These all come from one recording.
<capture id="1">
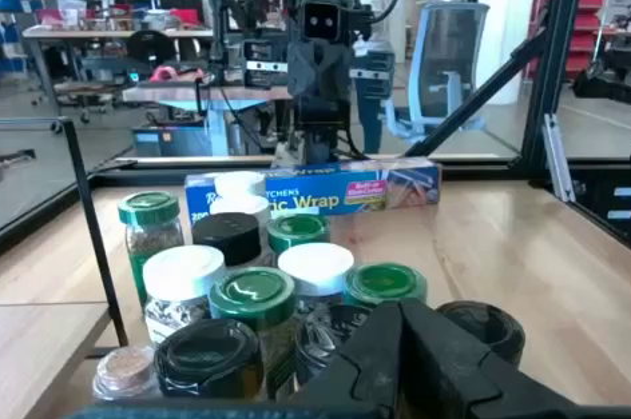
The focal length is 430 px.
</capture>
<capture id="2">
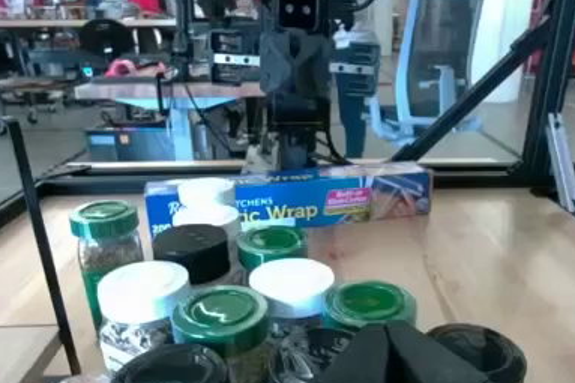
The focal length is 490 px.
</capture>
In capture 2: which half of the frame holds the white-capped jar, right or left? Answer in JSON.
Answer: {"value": "left"}
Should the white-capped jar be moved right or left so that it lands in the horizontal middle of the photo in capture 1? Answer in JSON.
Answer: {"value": "right"}
